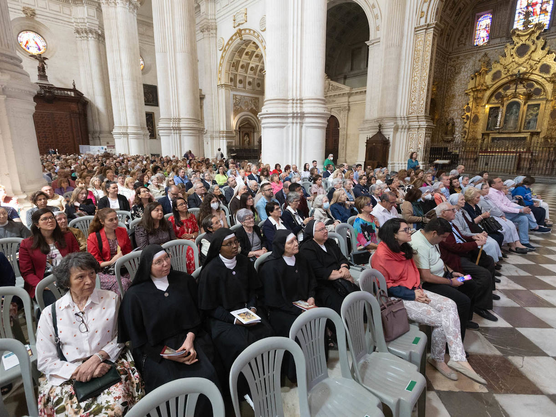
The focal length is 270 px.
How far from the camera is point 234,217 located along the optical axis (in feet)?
15.9

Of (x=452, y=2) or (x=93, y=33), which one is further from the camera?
(x=93, y=33)

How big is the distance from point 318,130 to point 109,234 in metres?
8.25

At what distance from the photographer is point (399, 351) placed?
2.14m

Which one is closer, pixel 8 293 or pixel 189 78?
pixel 8 293

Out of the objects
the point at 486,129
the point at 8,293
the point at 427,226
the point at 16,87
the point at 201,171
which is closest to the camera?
the point at 8,293

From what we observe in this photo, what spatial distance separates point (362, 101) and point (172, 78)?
11.2 meters

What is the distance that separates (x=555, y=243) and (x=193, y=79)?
621 inches

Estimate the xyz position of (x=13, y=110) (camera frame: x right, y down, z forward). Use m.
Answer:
(-4.91, -1.81, 5.01)

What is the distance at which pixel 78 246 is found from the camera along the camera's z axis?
3.01 meters

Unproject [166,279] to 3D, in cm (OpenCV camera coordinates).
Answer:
(-87, 55, 211)

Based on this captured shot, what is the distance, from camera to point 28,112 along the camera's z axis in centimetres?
544

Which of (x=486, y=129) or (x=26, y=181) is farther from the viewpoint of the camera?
(x=486, y=129)

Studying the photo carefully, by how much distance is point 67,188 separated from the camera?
6298mm

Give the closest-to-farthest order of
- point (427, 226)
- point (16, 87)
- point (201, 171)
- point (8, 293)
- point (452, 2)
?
point (8, 293), point (427, 226), point (16, 87), point (201, 171), point (452, 2)

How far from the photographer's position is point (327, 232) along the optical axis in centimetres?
286

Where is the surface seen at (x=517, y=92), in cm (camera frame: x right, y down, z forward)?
(1298, -626, 1510)

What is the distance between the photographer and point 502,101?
15.6m

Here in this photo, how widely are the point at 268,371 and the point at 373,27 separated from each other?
51.9ft

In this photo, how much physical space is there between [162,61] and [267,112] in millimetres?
8416

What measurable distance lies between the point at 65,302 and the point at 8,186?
4.81m

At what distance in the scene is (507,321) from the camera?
321 centimetres

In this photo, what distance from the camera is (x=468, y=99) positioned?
653 inches
